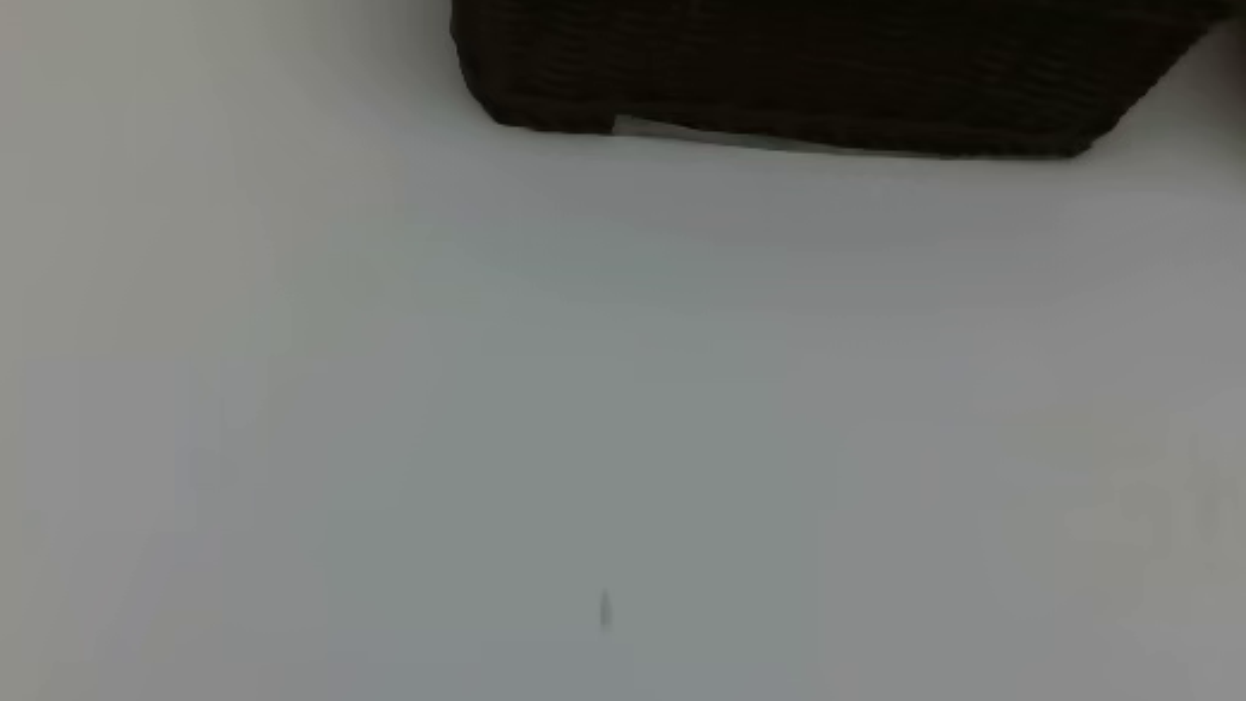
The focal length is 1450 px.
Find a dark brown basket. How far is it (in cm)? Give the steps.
Pixel: (816, 41)
Edges: (450, 27), (1213, 27)
Apparent size = 1213 - 450 = 763 px
Physical size ≈ 24.4 cm
Distance = focal length * physical size / apparent size = 1450 * 24.4 / 763 = 46.4 cm
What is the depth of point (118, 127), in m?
0.51
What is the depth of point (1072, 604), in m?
0.43
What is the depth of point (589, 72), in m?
0.50
